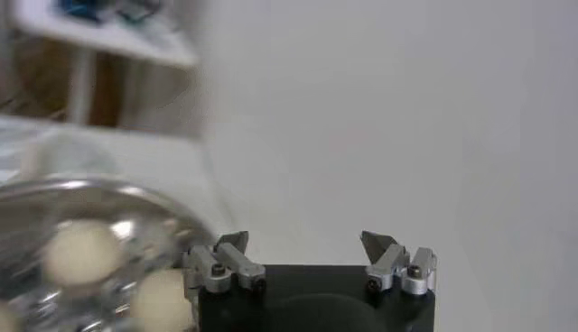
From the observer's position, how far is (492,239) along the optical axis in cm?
29.3

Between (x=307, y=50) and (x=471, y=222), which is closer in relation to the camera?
(x=471, y=222)

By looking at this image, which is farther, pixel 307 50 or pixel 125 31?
pixel 125 31

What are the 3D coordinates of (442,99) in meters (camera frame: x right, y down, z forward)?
(0.171, -0.077, 0.337)

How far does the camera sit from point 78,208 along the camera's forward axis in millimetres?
369

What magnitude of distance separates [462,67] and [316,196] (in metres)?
0.276

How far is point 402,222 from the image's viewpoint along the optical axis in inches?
14.58

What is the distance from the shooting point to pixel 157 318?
12.53 inches

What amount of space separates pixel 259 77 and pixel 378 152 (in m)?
0.354

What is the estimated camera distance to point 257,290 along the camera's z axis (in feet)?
0.471

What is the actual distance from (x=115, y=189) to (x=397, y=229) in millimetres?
363

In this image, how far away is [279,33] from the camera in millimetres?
592

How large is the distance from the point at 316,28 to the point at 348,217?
324 millimetres

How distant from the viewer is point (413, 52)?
367 millimetres

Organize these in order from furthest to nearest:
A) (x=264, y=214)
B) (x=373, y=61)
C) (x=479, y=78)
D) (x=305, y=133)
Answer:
1. (x=264, y=214)
2. (x=305, y=133)
3. (x=373, y=61)
4. (x=479, y=78)

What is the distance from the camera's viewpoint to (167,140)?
2.686 feet

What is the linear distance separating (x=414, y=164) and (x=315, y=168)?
6.93 inches

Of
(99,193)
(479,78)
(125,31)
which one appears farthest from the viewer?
(125,31)

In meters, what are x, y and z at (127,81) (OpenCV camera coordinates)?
(-0.824, -0.429, 1.470)

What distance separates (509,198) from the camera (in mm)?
283

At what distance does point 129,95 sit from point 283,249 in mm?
1379

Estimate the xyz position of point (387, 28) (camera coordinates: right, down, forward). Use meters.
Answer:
(0.129, -0.187, 0.396)

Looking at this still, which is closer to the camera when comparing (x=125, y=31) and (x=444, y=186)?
(x=444, y=186)
